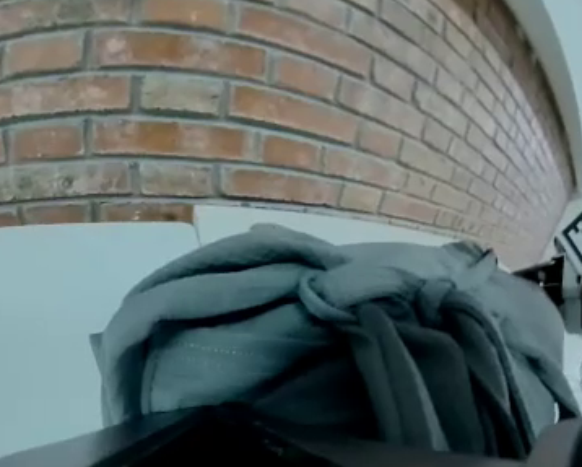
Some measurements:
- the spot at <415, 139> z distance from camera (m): 0.54
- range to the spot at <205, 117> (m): 0.33
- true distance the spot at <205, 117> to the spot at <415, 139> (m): 0.44
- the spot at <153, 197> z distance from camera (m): 0.33
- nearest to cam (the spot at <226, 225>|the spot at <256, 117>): spot at <226, 225>
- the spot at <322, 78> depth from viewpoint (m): 0.39
